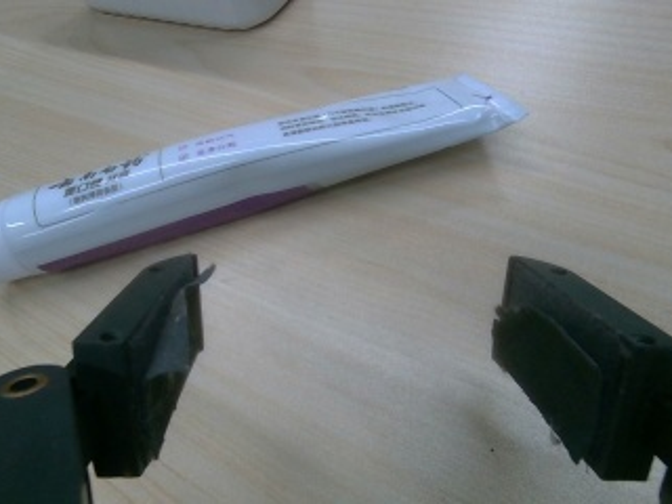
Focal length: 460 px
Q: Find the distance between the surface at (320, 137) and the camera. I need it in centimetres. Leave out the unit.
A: 15.3
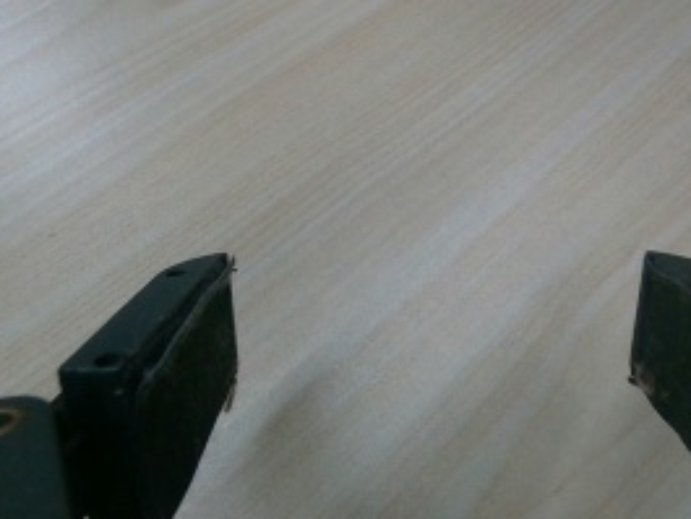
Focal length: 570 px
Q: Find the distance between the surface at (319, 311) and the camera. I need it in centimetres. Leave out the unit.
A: 12.7
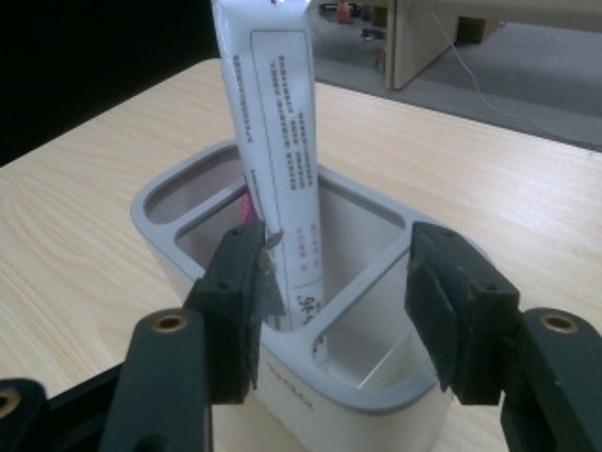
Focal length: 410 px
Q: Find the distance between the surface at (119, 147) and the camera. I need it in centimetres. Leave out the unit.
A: 43.4
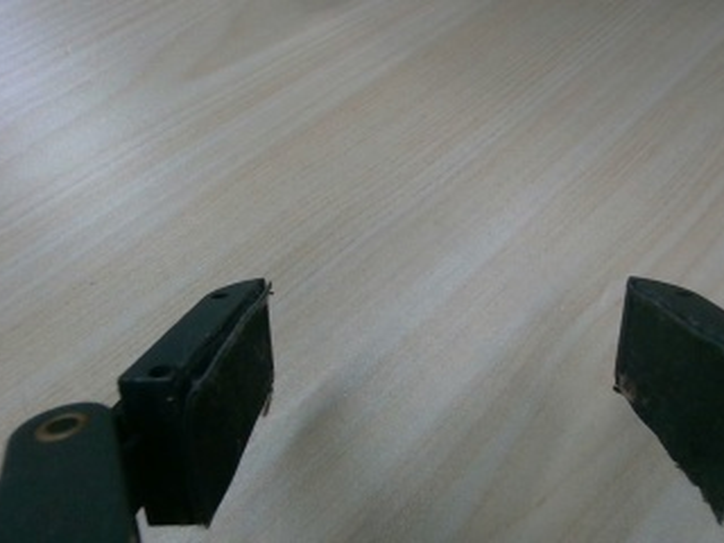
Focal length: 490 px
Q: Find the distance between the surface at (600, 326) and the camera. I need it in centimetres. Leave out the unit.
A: 12.1
